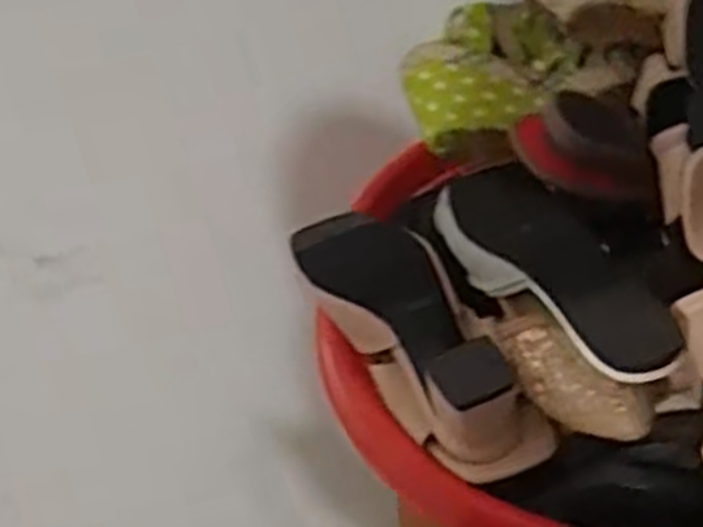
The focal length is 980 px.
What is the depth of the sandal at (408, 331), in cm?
68.4
